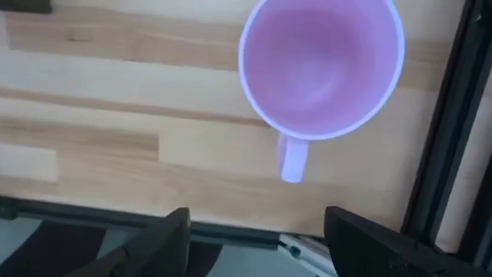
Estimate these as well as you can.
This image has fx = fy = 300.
the handle along-axis offset from the fingertips ... 8.2cm
the mug in-plane fingertip correction ... Right 6.4cm; up 6.0cm
the handle horizontal side vs hand ... Right
